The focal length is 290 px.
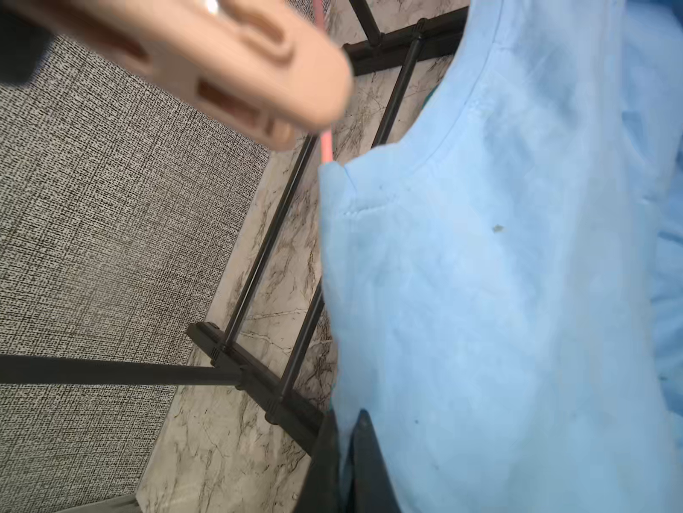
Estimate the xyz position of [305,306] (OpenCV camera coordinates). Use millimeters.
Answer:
(-54, 71, 432)

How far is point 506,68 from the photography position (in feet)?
0.43

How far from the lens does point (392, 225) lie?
0.354 feet

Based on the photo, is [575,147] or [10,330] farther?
[10,330]

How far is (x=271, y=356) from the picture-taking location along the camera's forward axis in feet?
1.42

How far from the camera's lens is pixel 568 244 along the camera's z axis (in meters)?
0.11

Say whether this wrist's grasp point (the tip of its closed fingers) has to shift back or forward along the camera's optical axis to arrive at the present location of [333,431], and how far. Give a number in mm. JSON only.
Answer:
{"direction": "back", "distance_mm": 23}

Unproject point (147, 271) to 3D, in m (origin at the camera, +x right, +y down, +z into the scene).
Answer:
(-0.360, 0.026, 0.528)

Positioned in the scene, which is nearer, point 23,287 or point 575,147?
point 575,147

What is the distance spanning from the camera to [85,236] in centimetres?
45.6

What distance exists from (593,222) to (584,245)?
0.033 ft

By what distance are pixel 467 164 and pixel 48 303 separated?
0.60 meters

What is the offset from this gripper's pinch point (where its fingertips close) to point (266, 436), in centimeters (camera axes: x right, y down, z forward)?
(-10.4, 18.2, 29.7)

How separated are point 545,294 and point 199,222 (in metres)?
0.60

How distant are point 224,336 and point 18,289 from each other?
0.29 metres

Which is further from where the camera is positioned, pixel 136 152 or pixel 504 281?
pixel 136 152

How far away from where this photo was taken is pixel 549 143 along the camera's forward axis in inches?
4.89

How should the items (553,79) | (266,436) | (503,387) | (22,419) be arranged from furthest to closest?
(22,419) → (266,436) → (553,79) → (503,387)

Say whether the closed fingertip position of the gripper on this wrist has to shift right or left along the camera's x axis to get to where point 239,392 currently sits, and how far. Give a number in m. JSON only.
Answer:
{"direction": "left", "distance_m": 0.160}

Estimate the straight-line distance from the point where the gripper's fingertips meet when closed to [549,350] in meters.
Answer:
0.08

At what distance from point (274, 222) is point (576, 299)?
46.4 cm

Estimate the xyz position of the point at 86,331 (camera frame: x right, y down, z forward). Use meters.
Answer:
(-0.429, 0.118, 0.475)

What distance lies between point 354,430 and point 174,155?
593 millimetres

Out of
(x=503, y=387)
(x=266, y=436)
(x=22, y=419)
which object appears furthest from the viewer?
(x=22, y=419)

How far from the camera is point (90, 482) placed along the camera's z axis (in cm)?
50.2

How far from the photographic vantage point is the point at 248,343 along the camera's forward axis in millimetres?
466

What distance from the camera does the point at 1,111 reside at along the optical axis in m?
0.37
